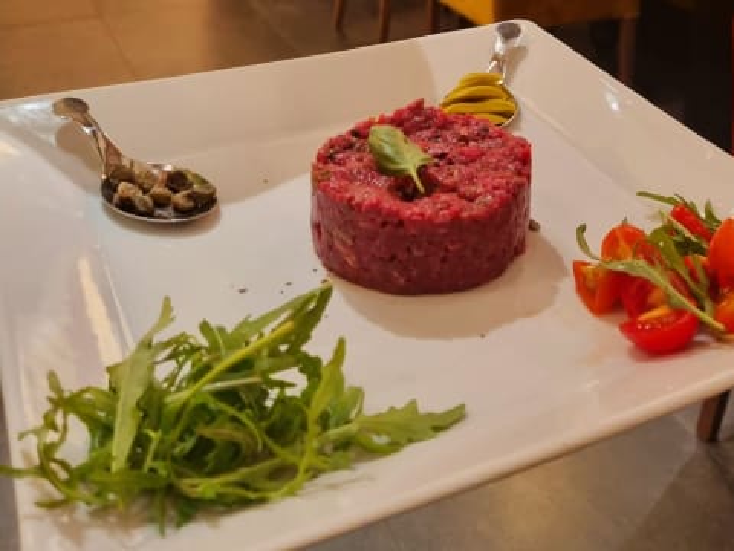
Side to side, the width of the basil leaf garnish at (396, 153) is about 1.6 cm.
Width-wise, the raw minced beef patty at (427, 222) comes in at 8.7 cm.
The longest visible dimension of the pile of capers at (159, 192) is 4.4 cm.
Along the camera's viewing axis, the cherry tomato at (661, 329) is 59.0 cm out.
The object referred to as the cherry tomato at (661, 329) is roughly 2.8 cm long.
